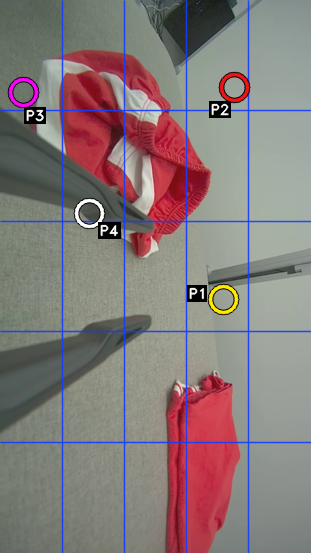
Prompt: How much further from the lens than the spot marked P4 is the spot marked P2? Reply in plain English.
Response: The spot marked P2 sits 678 millimetres further back.

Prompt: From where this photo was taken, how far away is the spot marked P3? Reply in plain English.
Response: I'd say 189 millimetres.

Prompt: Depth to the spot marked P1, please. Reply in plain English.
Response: The spot marked P1 sits about 685 millimetres away.

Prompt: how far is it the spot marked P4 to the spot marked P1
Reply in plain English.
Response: 656 millimetres

